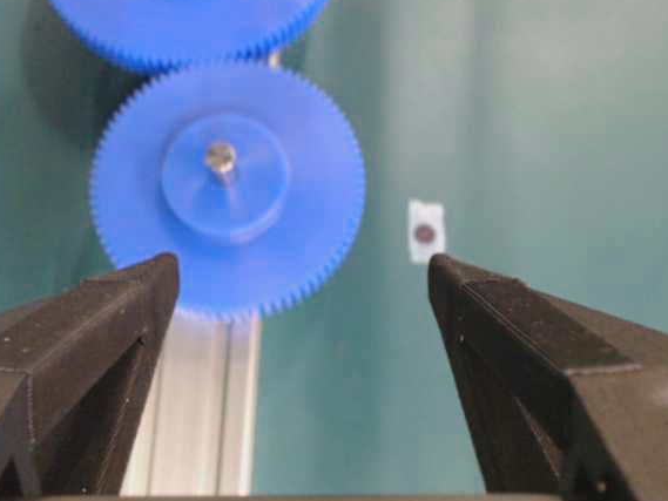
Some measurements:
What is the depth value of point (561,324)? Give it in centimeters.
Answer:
Its depth is about 11.4cm.
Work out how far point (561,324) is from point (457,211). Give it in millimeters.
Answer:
That's roughly 284mm.
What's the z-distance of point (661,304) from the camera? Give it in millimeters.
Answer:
I'd estimate 382mm.
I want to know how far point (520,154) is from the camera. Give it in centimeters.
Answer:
That's 40.4cm.
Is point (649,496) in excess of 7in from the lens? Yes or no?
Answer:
no
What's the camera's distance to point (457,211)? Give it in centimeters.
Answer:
Depth: 39.4cm.
